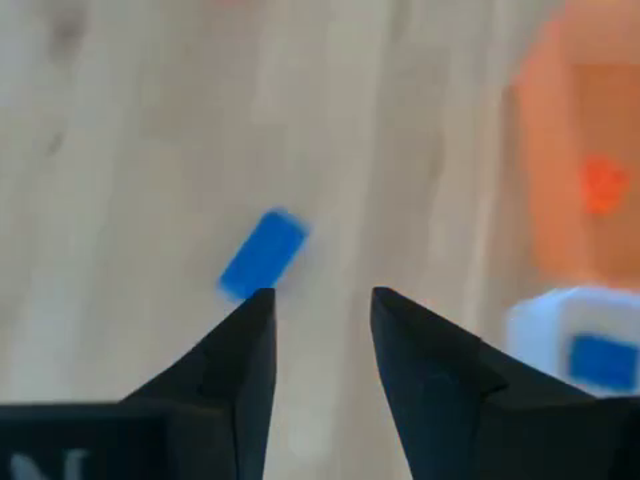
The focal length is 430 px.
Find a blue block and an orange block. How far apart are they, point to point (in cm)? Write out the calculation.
Blue block: pixel (263, 254), depth ≈ 30.0 cm
Orange block: pixel (603, 184), depth ≈ 30.0 cm
Offset in the image plane ≈ 24.3 cm
Depth offset = 30.0 - 30.0 = 0.0 cm
Straight-line distance = √(offset in the image plane² + depth offset²) = √(24.3² + 0.0²) = 24.3 cm
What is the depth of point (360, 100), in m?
0.334
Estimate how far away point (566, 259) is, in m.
0.274
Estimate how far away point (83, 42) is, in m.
0.345
